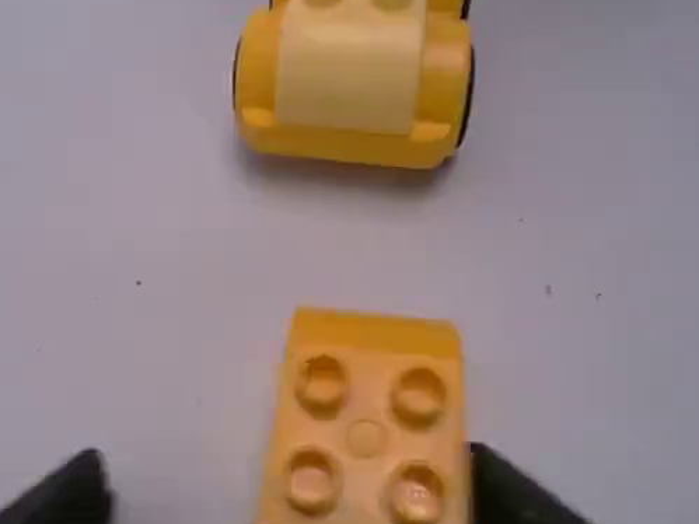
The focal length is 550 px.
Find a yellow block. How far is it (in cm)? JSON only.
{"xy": [363, 505], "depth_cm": 8.1}
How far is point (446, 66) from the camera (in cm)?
12.5
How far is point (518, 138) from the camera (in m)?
0.154
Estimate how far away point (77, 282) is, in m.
0.133
